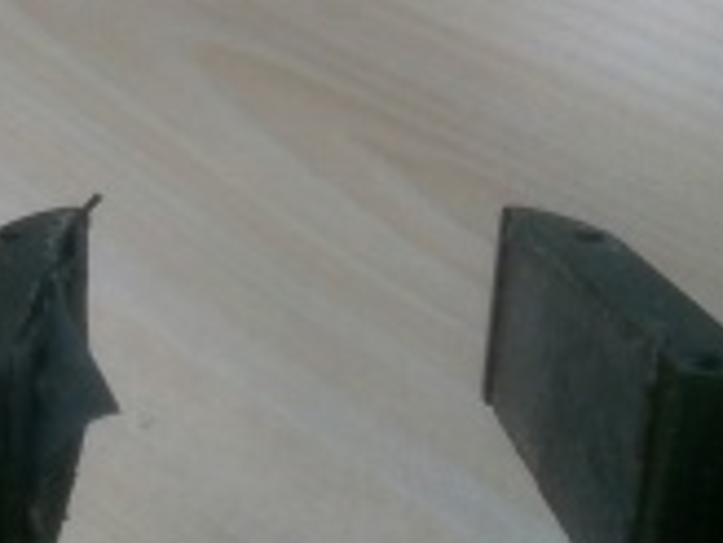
depth from camera for the spot at [460, 426]
(in cm)
17.5 centimetres.
what depth is the spot at [548, 169] at
(in cm)
It's roughly 20.4 centimetres from the lens.
So how far is the spot at [24, 249] from the spot at [460, 426]? (in cm)
It's about 10.6 centimetres.
What is the distance between the spot at [187, 161] and the spot at [381, 284], measured point to point? (in cm)
Looks like 5.0 centimetres.
Determine whether the spot at [24, 249] or the spot at [262, 253] is closer to the camera.
It's the spot at [24, 249].
